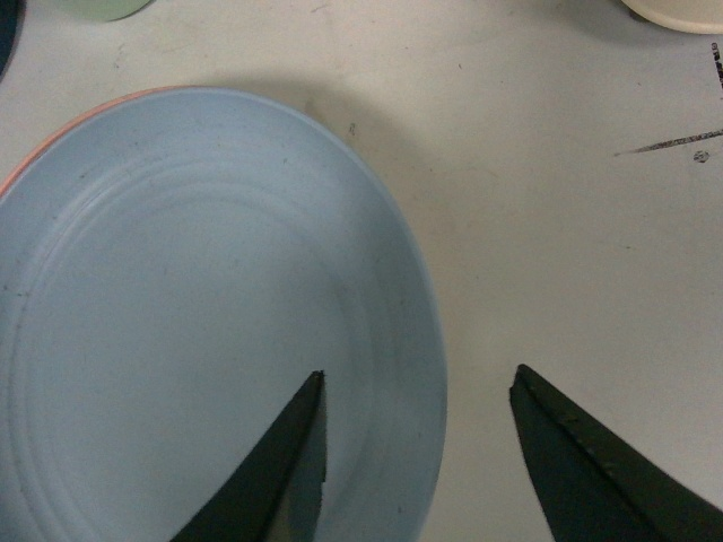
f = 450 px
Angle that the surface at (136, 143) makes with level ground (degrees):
52
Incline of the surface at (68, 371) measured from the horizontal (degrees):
12
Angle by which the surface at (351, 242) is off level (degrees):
24
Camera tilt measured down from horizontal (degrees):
73
